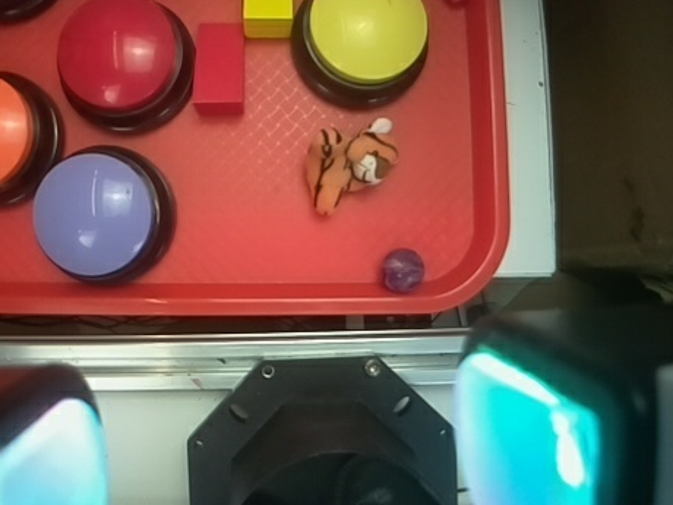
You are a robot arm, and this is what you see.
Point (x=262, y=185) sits 11.9 inches from the camera.
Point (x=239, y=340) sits 11.5 inches from the camera.
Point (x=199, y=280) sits 11.7 inches from the camera.
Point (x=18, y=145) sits 10.2 inches from the camera.
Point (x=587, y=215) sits 13.1 inches from the camera.
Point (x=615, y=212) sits 13.2 inches from the camera.
